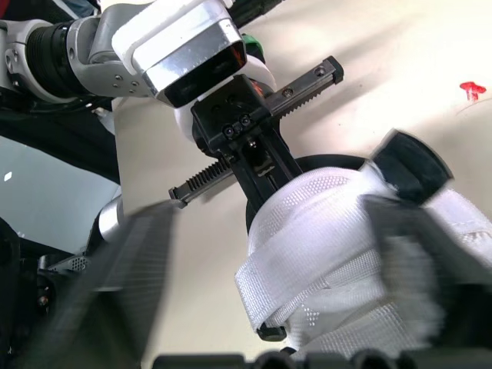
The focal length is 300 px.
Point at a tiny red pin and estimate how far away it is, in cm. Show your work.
Pixel: (472, 88)
Edges: (464, 82), (477, 95)
Span in the image = √((477 − 464)² + (95 − 82)²) = 18 px
Real span ≈ 1.0 cm
Distance = focal length × real span ÷ span in the image = 300 × 1.0 ÷ 18 = 16.7 cm
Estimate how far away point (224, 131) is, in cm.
14.9
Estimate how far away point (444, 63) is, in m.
0.179
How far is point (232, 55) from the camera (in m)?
0.114
